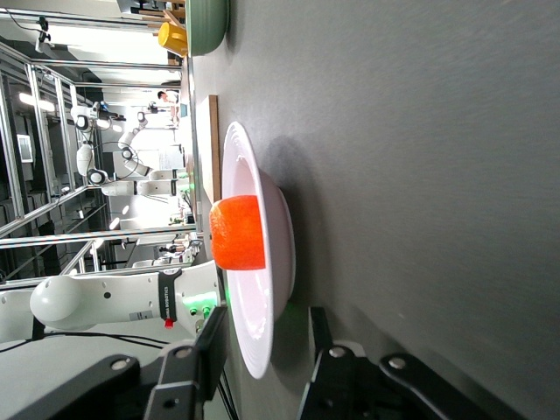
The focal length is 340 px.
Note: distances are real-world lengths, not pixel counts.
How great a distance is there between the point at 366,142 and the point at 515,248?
0.255 ft

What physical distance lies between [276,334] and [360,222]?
7.80 inches

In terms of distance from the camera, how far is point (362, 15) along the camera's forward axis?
14.4 cm

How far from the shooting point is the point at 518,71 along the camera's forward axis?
0.261ft

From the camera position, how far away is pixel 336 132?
174 millimetres

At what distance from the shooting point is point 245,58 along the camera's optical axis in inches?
15.13

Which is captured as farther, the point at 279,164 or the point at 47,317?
the point at 47,317

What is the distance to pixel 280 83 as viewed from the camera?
0.262 metres

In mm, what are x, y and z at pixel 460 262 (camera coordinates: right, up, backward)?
(52, -15, -99)

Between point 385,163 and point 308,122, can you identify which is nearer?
point 385,163

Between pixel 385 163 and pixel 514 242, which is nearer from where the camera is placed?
pixel 514 242

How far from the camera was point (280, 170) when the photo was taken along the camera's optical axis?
278 mm

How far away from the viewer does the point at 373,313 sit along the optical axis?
0.148 metres

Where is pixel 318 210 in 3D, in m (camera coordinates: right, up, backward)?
(0.021, 0.001, -0.203)

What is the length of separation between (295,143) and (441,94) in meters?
0.140

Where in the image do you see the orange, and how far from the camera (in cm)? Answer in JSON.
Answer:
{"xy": [238, 233], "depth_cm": 25.9}

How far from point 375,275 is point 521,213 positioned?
0.072 metres

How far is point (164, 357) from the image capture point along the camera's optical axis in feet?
0.386
